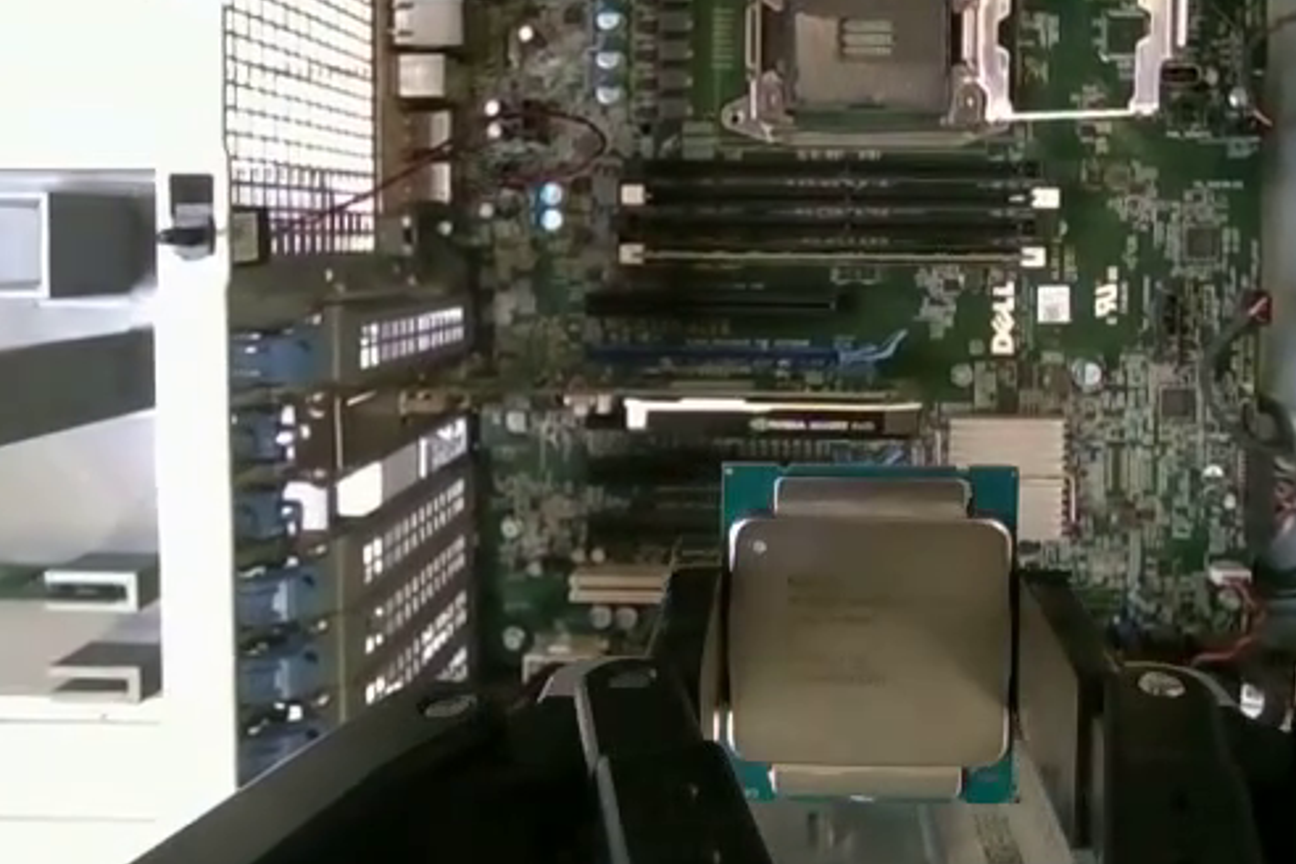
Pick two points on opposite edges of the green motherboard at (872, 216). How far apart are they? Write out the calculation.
Real size ≈ 29.0 cm
Edge pixels: (455, 233), (1258, 201)
Size in pixels = √((1258 - 455)² + (233 - 201)²) = 804 px
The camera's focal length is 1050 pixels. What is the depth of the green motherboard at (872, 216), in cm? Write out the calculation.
Distance from the camera = focal length × real size / size in pixels = 1050 × 29.0 / 804 = 37.9 cm
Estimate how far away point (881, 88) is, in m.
0.370
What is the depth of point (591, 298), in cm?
37.4
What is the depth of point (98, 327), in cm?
40.1
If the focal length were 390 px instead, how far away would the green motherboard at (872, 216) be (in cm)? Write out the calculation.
Distance from the camera = focal length × real size / size in pixels = 390 × 29.0 / 804 = 14.1 cm
